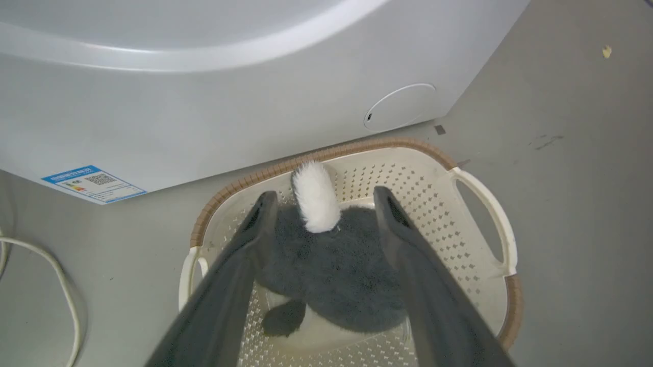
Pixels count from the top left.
Along the viewing direction, how far away is the plush at pixel (336, 275)? Reply in plain English.

About 27 centimetres.

Along the viewing direction, how far away is the surface at (181, 235)? Reply in plain English.

About 41 centimetres.

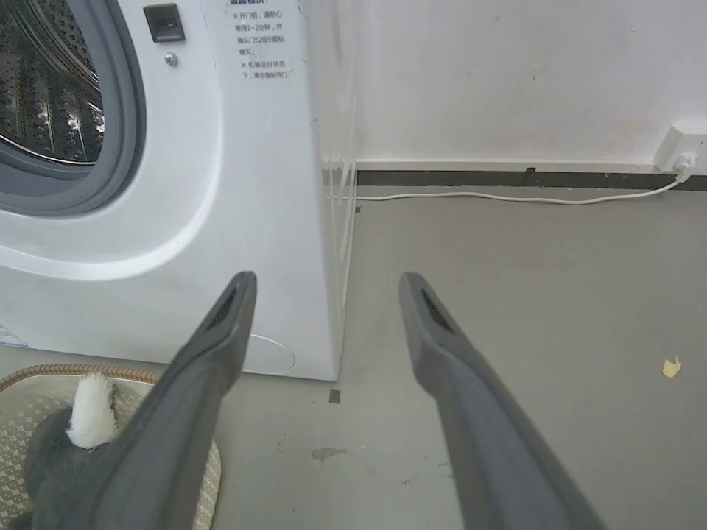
Along the viewing direction, how far away is the wall socket at pixel (688, 143)? Reply in plain English.

About 76 centimetres.

Along the viewing direction, how far away is the surface at (300, 206)? Reply in plain English.

About 29 centimetres.

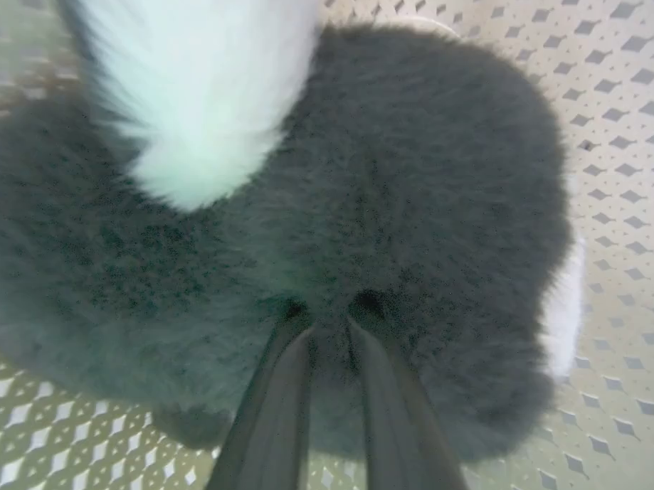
Along the viewing direction, how far away is the perforated basket at pixel (630, 135)? Reply in plain English.

About 15 centimetres.

Along the viewing direction, how far away is the surface at (123, 482)? Reply in plain English.

About 14 centimetres.

